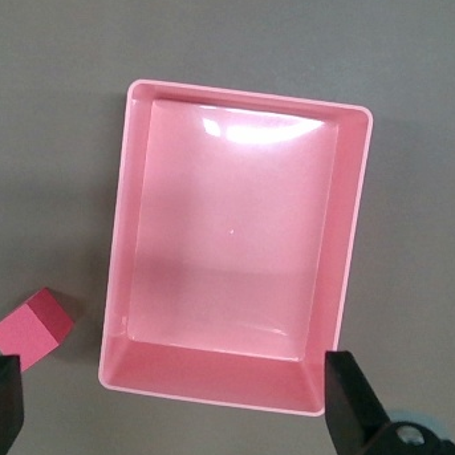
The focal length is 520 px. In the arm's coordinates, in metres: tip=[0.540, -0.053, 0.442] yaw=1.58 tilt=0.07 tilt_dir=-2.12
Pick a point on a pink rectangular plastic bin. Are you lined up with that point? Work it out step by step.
Pink rectangular plastic bin: at (240, 182)
Where the gripper would land: (215, 195)
Offset right in the image ≈ 0.029 m
Offset up in the image ≈ 0.015 m
Image right, in the arm's axes = (cos(yaw), sin(yaw)) = (cos(1.58), sin(1.58)) = (-0.009, 1.000)
Image up, in the arm's axes = (-sin(yaw), cos(yaw)) = (-1.000, -0.009)
Move = offset right × image right + offset up × image up = 0.029 × (-0.009, 1.000) + 0.015 × (-1.000, -0.009) = (-0.015, 0.029) m
Target = tip + move = (0.540, -0.053) + (-0.015, 0.029) = (0.525, -0.024) m
Length of the move = √((-0.015)² + 0.029²) = 0.033 m
Lined up (within 0.02 m)? 0.033 ≥ 0.02, so no
